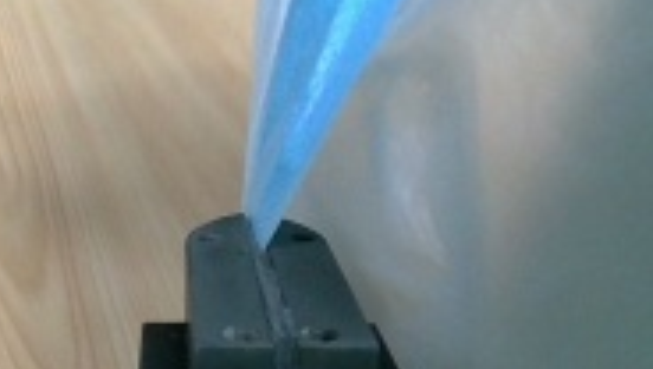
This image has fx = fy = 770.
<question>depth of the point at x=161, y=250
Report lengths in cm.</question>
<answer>24.9</answer>
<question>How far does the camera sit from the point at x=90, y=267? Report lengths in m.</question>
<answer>0.238</answer>
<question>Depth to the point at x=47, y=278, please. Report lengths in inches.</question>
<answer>9.1</answer>
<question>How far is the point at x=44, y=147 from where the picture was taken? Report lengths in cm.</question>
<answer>27.9</answer>
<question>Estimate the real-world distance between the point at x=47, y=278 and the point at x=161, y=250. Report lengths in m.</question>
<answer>0.038</answer>
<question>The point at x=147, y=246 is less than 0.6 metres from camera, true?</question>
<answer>yes</answer>
